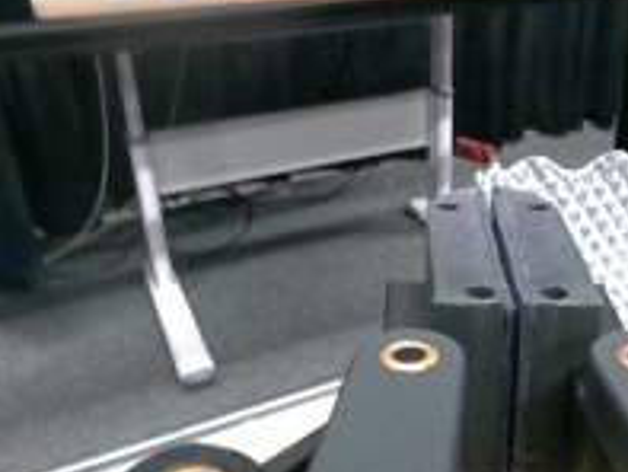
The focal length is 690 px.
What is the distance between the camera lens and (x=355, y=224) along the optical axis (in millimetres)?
1928

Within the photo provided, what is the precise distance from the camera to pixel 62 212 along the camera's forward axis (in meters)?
1.895

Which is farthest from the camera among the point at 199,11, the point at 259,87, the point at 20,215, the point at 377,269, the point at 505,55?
the point at 505,55

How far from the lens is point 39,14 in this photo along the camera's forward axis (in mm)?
1014

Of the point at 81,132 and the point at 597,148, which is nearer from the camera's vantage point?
the point at 81,132

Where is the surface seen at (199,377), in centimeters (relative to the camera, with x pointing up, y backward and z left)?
(-27.2, -139.4, 21.4)

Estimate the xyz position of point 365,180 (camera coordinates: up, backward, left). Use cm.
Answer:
(17.5, -216.1, -16.5)

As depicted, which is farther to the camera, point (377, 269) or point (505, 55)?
point (505, 55)

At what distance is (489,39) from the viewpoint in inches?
85.06

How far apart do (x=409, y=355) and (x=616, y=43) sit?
2.649m

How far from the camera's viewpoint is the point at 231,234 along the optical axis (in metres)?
1.920

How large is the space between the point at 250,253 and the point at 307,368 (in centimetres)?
47.8

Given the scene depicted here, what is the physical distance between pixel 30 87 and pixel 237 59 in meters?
0.504

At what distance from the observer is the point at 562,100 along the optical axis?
7.847 feet

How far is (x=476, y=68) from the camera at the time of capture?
2.186 meters

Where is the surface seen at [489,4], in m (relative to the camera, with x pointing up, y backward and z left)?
(0.369, -1.065, -0.280)

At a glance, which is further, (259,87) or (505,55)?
(505,55)

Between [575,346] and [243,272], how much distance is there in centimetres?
168.7

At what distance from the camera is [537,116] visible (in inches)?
93.50

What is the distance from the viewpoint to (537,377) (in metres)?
0.078

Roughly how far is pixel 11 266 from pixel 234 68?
0.776 m

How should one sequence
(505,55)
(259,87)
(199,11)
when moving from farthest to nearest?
1. (505,55)
2. (259,87)
3. (199,11)

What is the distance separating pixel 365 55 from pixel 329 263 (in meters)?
0.660
